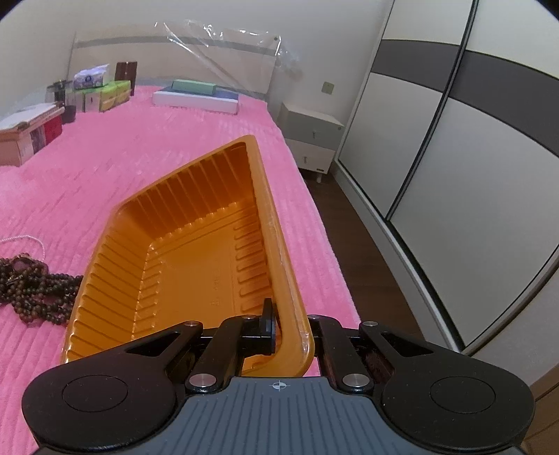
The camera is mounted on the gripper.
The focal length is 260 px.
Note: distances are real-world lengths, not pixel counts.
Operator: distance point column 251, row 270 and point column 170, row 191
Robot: 13.6cm
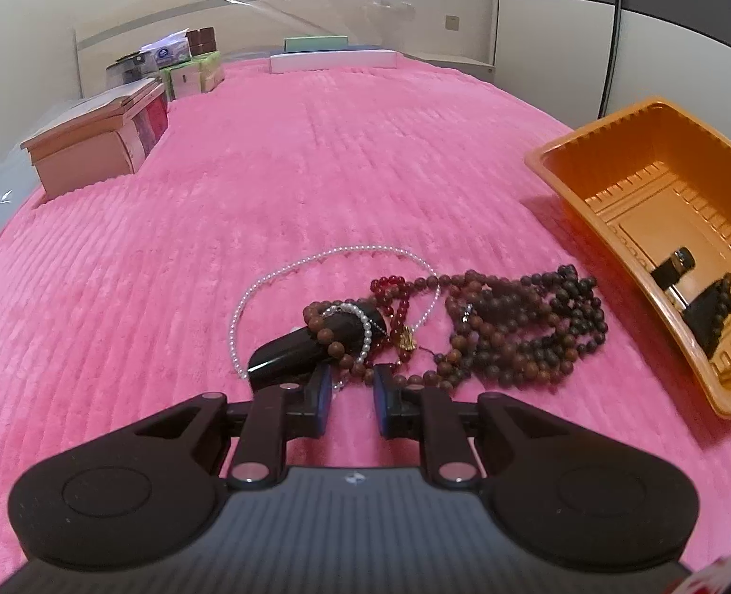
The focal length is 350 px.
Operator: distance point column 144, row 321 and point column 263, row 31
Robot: 166.0cm
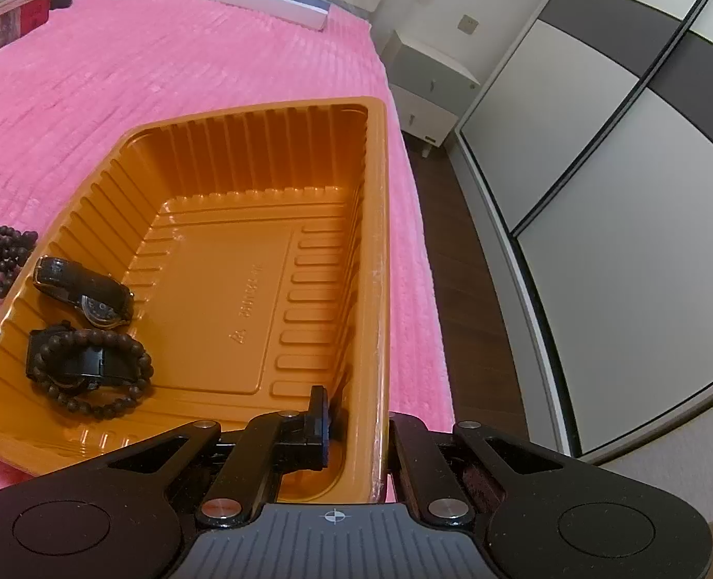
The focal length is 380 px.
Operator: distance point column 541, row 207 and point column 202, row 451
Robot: 141.8cm
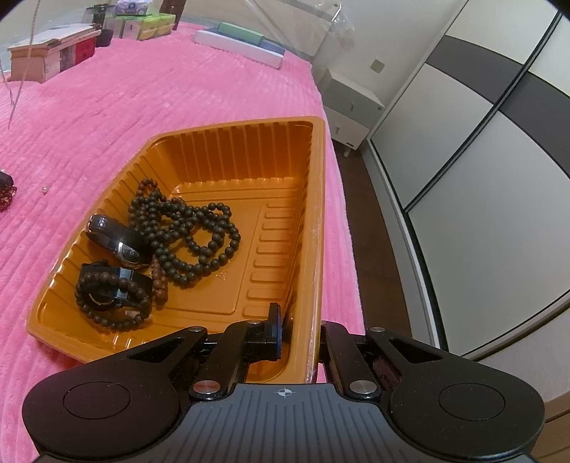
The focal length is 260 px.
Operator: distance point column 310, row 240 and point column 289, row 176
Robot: 16.9cm
